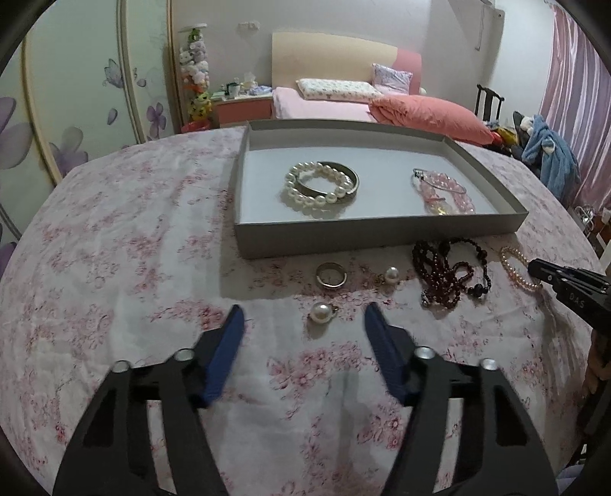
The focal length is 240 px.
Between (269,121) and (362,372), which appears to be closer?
(362,372)

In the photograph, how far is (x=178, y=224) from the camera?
0.188 meters

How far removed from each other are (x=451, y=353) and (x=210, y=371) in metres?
0.143

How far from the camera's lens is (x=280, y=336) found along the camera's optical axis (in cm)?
13.1

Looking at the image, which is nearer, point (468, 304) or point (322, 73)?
point (468, 304)

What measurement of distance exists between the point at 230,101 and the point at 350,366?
194.0 cm

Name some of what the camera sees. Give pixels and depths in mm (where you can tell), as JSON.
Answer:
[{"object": "bed", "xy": [344, 107], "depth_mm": 1411}, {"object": "loose pearl pendant", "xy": [322, 313], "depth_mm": 135}, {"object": "ring", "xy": [330, 276]}, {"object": "pearl earring", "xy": [391, 275], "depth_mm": 156}, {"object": "floral wardrobe", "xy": [76, 95]}, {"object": "dark red bead necklace", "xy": [451, 273]}]

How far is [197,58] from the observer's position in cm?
126.7

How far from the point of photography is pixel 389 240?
17.4 cm

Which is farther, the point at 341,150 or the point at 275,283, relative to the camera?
the point at 341,150

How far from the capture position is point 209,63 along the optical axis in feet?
4.724

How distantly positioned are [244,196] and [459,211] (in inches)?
9.04

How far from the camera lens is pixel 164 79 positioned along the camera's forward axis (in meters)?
1.262

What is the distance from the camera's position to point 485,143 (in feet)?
3.403

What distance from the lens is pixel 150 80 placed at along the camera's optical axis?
3.441 ft

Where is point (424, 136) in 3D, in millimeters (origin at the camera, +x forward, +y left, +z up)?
(317, -193, 182)

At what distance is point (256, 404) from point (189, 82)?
7.075ft

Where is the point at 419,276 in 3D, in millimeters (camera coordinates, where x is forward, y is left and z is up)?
(164, -87, -22)
